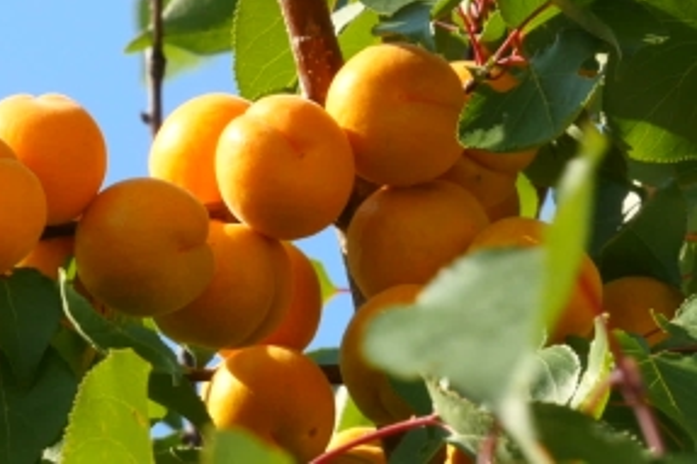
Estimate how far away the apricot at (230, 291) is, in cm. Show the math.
Endpoints: (245, 225), (179, 343)
Physical size ≈ 4.0 cm
Apparent size = sqrt((245 - 179)^2 + (343 - 225)^2) = 135 px
Focal length ≈ 5550 px
Depth = focal length * physical size / apparent size = 5550 * 4.0 / 135 = 164.4 cm
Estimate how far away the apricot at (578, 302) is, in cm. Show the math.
Endpoints: (490, 223), (593, 332)
Physical size ≈ 4.4 cm
Apparent size = sqrt((593 - 490)^2 + (332 - 223)^2) = 150 px
Depth = focal length * physical size / apparent size = 5550 * 4.4 / 150 = 162.8 cm
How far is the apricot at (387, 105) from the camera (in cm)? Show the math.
Endpoints: (394, 43), (394, 186)
Physical size ≈ 4.3 cm
Apparent size = 186 - 43 = 143 px
Depth = focal length * physical size / apparent size = 5550 * 4.3 / 143 = 166.9 cm
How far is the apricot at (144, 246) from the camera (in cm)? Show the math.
Endpoints: (74, 255), (212, 256)
Physical size ≈ 4.1 cm
Apparent size = sqrt((212 - 74)^2 + (256 - 255)^2) = 138 px
Depth = focal length * physical size / apparent size = 5550 * 4.1 / 138 = 164.9 cm
